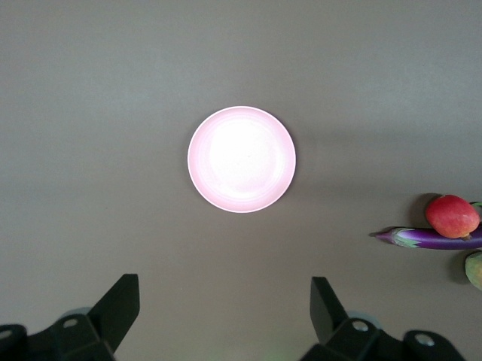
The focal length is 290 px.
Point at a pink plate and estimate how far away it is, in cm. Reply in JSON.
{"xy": [242, 158], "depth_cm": 55.9}
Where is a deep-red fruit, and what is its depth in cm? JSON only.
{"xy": [451, 216], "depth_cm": 51.1}
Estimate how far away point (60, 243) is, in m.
0.61
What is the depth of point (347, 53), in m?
0.51
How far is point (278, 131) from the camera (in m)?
0.54
